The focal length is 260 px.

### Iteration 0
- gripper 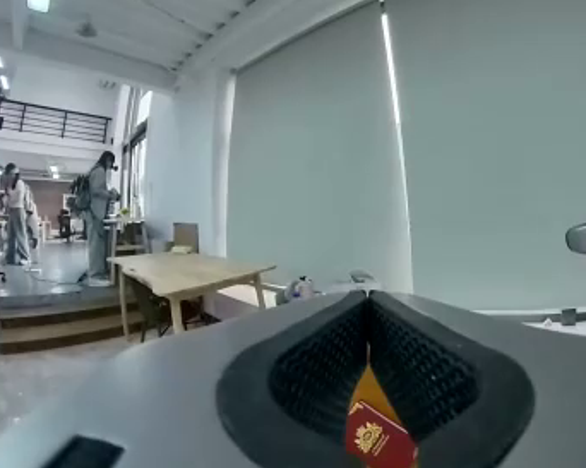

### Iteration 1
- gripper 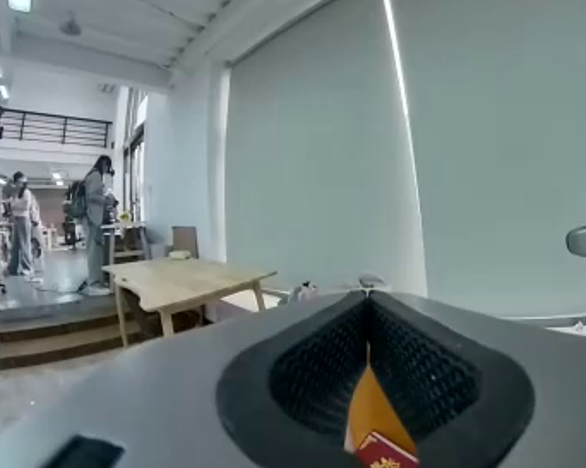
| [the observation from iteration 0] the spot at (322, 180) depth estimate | 1.8 m |

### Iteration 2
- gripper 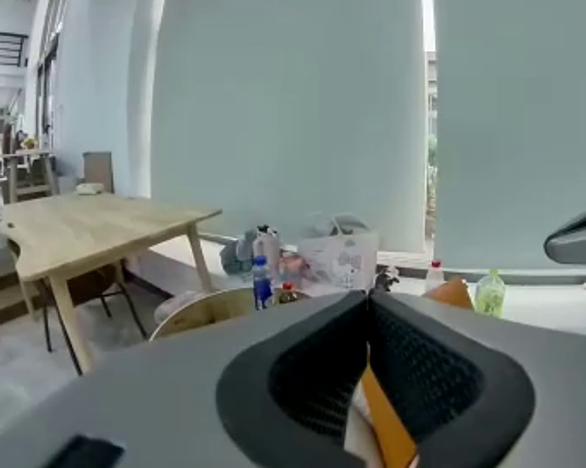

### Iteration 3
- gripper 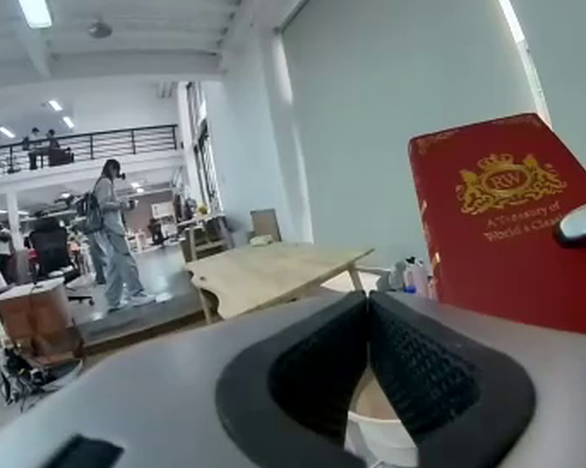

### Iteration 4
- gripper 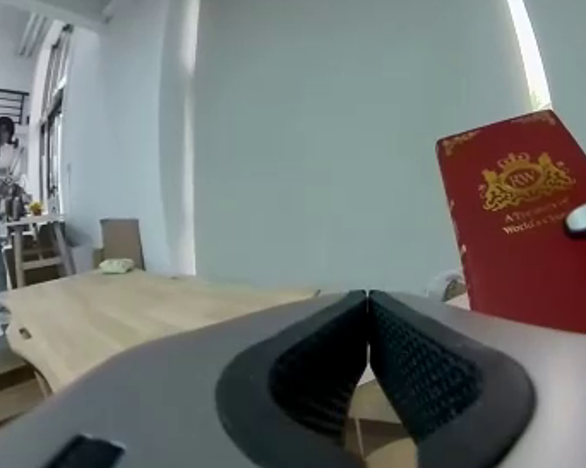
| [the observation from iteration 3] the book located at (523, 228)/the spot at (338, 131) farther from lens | the spot at (338, 131) |
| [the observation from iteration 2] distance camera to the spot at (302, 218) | 1.3 m |
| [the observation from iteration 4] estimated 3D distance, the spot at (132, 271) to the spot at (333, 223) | 1.2 m |
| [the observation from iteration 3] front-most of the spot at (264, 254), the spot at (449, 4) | the spot at (449, 4) |
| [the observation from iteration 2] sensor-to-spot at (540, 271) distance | 0.8 m |
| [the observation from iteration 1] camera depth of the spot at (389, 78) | 1.2 m |
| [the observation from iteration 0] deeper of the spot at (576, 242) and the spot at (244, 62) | the spot at (244, 62) |
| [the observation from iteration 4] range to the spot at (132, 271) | 1.5 m |
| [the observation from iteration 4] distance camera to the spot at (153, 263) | 1.6 m |
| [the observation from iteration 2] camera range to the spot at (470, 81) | 0.7 m |
